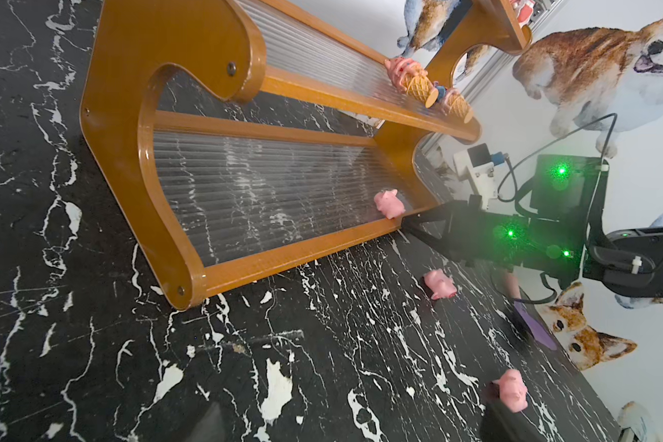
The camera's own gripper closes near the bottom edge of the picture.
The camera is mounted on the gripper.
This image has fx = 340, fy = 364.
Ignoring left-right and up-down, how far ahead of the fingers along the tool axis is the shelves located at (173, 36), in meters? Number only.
0.155
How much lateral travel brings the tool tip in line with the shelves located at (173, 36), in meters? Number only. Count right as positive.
-0.102
